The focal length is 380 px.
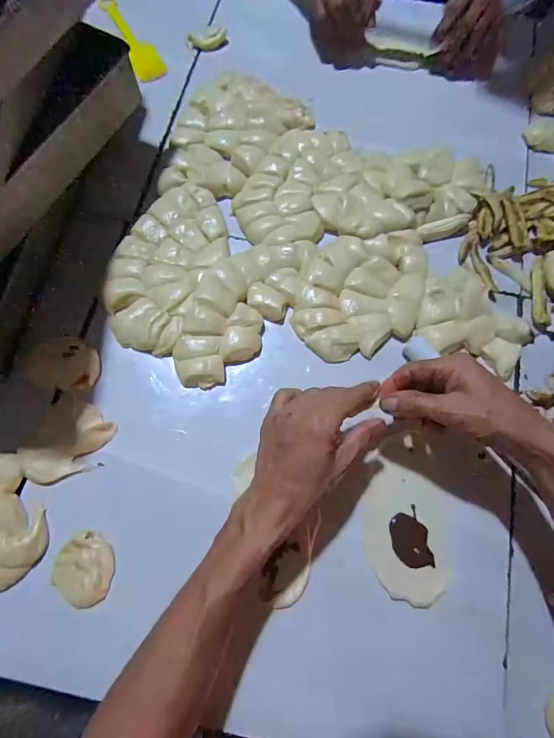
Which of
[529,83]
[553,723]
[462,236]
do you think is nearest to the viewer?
[553,723]

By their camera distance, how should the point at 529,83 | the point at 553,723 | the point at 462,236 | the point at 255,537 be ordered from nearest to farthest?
1. the point at 255,537
2. the point at 553,723
3. the point at 462,236
4. the point at 529,83

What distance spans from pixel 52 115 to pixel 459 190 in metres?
0.47

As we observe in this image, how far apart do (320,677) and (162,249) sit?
0.48 metres

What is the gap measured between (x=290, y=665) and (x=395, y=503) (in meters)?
0.18

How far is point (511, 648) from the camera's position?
0.37 metres

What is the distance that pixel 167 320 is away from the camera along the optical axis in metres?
0.43

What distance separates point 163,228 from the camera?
1.529 feet

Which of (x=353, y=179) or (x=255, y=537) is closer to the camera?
(x=255, y=537)

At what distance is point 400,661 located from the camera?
0.38 metres

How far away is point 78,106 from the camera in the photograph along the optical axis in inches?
15.69

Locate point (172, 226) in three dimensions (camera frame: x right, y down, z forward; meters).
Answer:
(-0.128, -0.175, 0.468)

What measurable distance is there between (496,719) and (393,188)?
1.865 ft

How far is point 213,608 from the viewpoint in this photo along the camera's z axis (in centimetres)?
27.3

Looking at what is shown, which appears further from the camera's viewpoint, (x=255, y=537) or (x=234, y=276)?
(x=234, y=276)

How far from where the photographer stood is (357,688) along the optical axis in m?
0.37

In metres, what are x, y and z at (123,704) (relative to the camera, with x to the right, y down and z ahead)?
(-0.102, 0.223, 0.254)

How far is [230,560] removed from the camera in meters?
0.29

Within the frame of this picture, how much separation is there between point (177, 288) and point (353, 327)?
0.689 ft

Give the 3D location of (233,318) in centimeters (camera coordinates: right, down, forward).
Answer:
(-5.0, -5.7, 43.4)

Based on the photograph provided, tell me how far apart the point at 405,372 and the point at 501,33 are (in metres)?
0.63

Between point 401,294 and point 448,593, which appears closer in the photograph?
point 448,593

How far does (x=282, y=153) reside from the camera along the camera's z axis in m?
0.51
